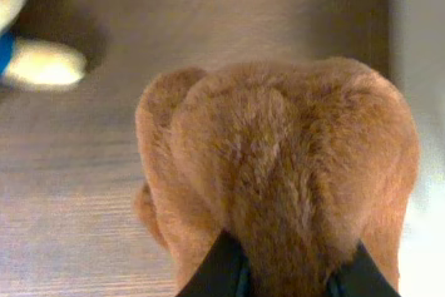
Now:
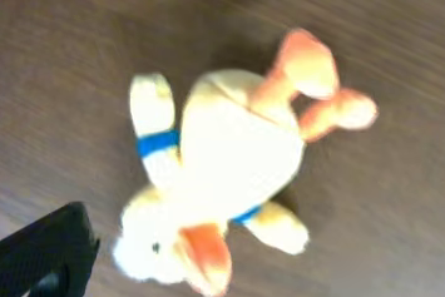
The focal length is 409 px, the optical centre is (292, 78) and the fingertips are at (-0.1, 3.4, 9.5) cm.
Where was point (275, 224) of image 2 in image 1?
[45, 62]
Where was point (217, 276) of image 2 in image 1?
out of view
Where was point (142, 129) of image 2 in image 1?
out of view
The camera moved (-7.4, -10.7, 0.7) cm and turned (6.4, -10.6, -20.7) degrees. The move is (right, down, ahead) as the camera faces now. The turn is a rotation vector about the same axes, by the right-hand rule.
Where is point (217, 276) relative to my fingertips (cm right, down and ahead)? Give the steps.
In image 1: out of view, so can't triangulate
Depth by eye ≈ 18.6 cm
Right of the camera = (x - centre x) * depth / focal length = (217 - 292) * 18.6 / 409 = -3.4 cm
Down from the camera = (y - centre y) * depth / focal length = (276 - 78) * 18.6 / 409 = 9.0 cm
Offset = (right, down, depth) - fingertips = (-3.4, 9.0, 18.6) - (-0.1, 3.4, 9.5) = (-3.3, 5.6, 9.1) cm
Between the fingers? no
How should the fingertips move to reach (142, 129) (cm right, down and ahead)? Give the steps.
In image 1: out of view, so can't triangulate
Depth by eye ≈ 19.8 cm
Right of the camera = (x - centre x) * depth / focal length = (142 - 292) * 19.8 / 409 = -7.3 cm
Down from the camera = (y - centre y) * depth / focal length = (129 - 78) * 19.8 / 409 = 2.5 cm
Offset = (right, down, depth) - fingertips = (-7.3, 2.5, 19.8) - (-0.1, 3.4, 9.5) = (-7.2, -0.9, 10.3) cm
Between the fingers? no
